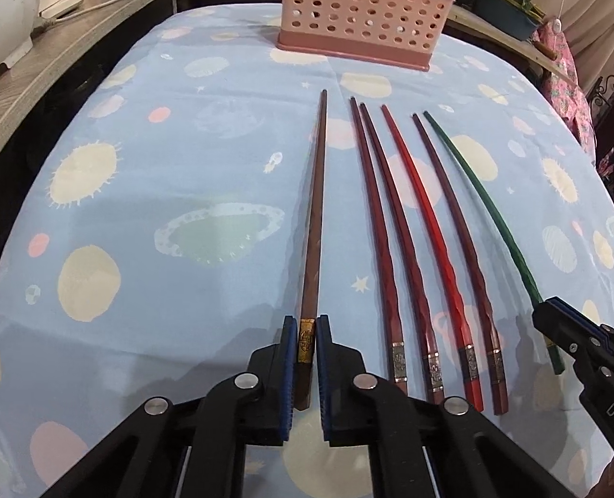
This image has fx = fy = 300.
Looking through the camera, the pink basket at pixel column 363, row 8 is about 22.3 cm away.
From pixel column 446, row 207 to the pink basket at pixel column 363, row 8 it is 22.3 cm.
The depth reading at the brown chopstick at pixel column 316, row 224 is 16.2 cm.
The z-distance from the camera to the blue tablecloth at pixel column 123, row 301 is 13.3 cm.
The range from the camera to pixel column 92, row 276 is 13.5 cm.
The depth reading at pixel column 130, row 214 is 15.6 cm.
